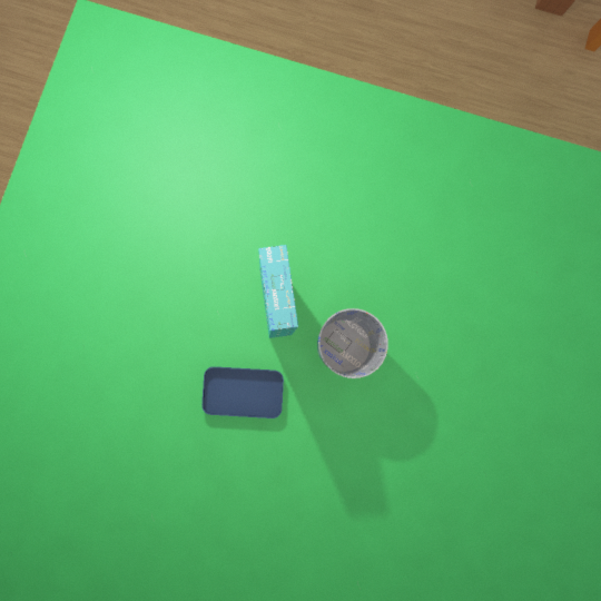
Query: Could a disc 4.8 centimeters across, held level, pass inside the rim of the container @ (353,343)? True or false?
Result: true
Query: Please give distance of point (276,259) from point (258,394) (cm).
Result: 26.7
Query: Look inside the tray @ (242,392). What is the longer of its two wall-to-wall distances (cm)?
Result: 12.4
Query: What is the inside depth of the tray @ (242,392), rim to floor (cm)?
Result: 1.7
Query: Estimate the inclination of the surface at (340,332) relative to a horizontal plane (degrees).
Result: 0
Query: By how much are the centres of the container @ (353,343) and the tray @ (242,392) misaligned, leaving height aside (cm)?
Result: 18.0
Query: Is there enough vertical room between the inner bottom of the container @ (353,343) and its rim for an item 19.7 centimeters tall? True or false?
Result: false
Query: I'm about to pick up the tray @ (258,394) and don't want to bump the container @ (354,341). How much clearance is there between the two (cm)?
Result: 6.6
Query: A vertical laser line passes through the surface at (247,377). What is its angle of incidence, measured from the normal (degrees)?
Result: 0
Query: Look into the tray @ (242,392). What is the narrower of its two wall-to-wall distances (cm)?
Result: 7.2
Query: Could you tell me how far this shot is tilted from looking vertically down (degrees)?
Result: 8
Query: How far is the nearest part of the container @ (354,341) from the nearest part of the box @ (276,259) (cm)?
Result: 3.6
